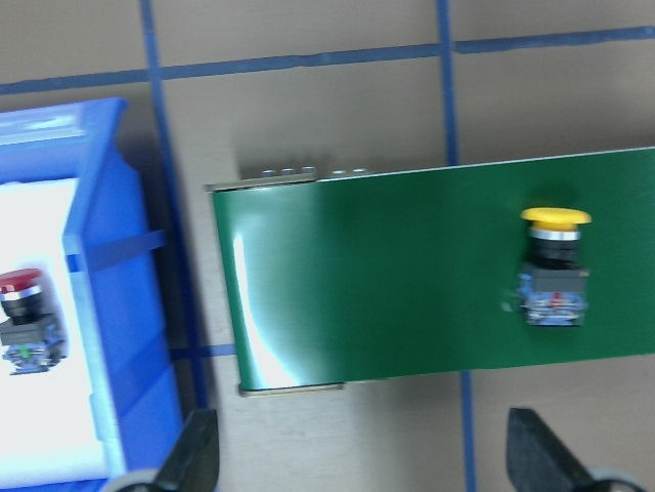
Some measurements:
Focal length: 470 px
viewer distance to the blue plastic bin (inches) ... 12
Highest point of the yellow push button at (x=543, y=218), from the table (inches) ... 3
